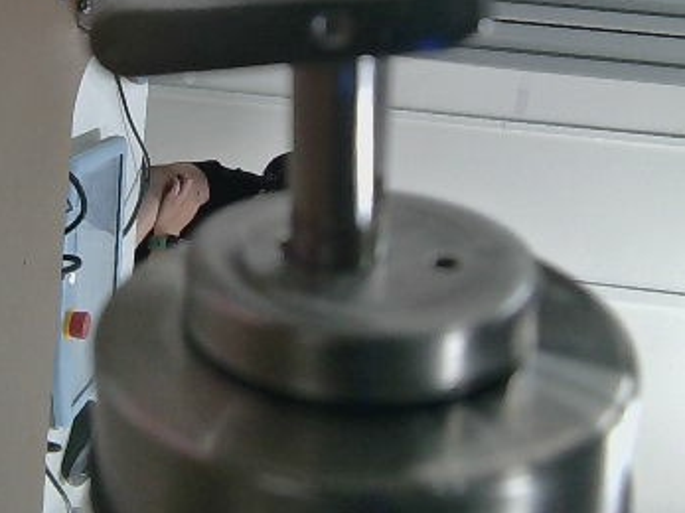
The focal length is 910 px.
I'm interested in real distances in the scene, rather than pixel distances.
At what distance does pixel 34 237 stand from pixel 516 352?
50.4cm

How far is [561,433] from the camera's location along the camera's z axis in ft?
0.434

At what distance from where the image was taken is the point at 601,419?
0.136 m

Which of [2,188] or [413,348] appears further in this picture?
[2,188]

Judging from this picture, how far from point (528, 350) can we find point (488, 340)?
0.045ft

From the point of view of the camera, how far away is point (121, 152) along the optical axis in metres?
1.072

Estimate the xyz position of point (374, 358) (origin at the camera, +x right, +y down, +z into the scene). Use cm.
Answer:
(0.4, 1.4, 12.8)

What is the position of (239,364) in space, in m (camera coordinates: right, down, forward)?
(-0.015, 0.016, 0.136)

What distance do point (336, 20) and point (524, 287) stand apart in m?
0.049

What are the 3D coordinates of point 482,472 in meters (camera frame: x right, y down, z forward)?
(0.018, 0.028, 0.124)

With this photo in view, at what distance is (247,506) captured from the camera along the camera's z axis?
0.124 m

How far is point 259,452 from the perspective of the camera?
4.95 inches

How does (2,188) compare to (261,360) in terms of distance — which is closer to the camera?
(261,360)

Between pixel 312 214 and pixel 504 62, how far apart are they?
0.480 metres

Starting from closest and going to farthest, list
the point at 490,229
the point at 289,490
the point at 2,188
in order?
the point at 289,490 < the point at 490,229 < the point at 2,188

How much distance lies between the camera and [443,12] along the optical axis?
0.428 ft

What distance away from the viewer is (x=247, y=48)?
127 mm

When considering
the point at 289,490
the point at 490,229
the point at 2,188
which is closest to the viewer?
the point at 289,490

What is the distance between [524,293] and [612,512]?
0.034 metres

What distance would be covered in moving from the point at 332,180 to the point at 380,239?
1.6cm

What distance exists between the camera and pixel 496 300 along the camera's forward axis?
0.138 metres

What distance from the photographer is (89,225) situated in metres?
0.973

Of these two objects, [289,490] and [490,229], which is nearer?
[289,490]
